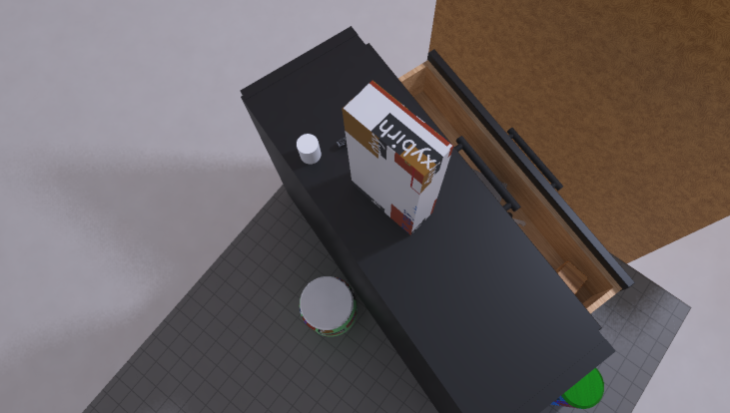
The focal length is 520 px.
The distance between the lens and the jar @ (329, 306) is 79.6 cm.
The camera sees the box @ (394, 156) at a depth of 41.8 cm.
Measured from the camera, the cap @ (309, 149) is 57.4 cm away.
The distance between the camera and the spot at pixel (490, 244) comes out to 56.5 cm.
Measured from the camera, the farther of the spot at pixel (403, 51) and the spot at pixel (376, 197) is the spot at pixel (403, 51).
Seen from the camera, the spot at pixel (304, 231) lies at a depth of 93.3 cm.
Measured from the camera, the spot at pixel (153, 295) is 181.1 cm away.
